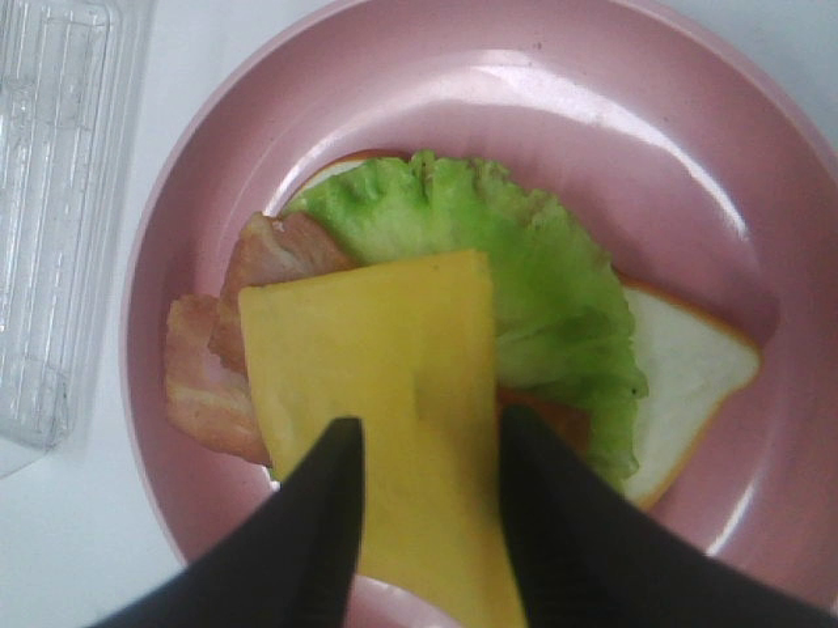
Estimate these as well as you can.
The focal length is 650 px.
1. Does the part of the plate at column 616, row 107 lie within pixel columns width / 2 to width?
yes
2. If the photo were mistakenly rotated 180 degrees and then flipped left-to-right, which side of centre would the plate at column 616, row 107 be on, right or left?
right
